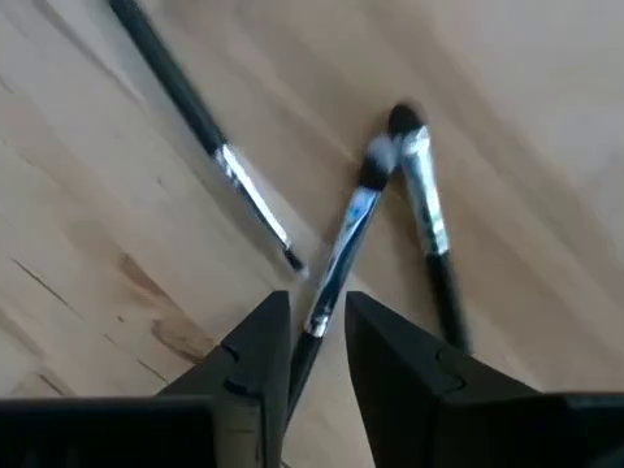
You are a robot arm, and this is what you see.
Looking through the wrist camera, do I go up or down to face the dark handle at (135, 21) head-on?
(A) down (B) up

B

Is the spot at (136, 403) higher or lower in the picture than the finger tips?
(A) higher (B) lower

B

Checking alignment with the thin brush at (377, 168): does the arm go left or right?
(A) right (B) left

A

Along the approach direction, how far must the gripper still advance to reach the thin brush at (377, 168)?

0.010m.

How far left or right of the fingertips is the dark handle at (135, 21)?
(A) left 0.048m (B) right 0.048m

A

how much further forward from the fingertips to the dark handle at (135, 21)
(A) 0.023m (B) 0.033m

A

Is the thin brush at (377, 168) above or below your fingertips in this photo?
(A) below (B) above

B

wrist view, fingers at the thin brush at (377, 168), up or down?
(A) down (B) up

B

